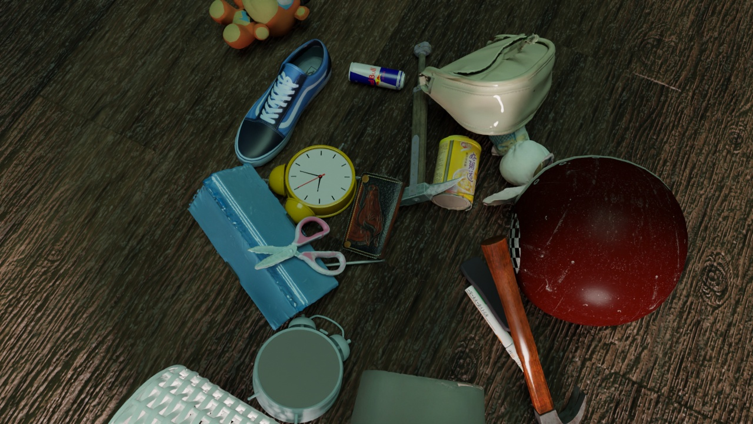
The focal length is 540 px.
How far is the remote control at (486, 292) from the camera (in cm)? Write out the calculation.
Edges: (461, 264), (510, 330)
Physical size parallel to the image plane ~ 12.1 cm
Size in pixels = sqrt((510 - 461)**2 + (330 - 264)**2) = 82 px
Depth = focal length * physical size / size in pixels = 540 * 12.1 / 82 = 79.7 cm
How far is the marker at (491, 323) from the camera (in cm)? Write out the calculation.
Edges: (466, 287), (522, 368)
Physical size parallel to the image plane ~ 14.3 cm
Size in pixels = sqrt((522 - 466)**2 + (368 - 287)**2) = 98 px
Depth = focal length * physical size / size in pixels = 540 * 14.3 / 98 = 78.8 cm
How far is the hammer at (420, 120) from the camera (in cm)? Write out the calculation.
Edges: (428, 42), (413, 204)
Physical size parallel to the image plane ~ 26.6 cm
Size in pixels = sqrt((428 - 413)**2 + (204 - 42)**2) = 163 px
Depth = focal length * physical size / size in pixels = 540 * 26.6 / 163 = 88.1 cm
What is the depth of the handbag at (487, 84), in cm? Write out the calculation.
Edges: (418, 82), (551, 82)
Physical size parallel to the image plane ~ 20.5 cm
Size in pixels = 551 - 418 = 133 px
Depth = focal length * physical size / size in pixels = 540 * 20.5 / 133 = 83.2 cm
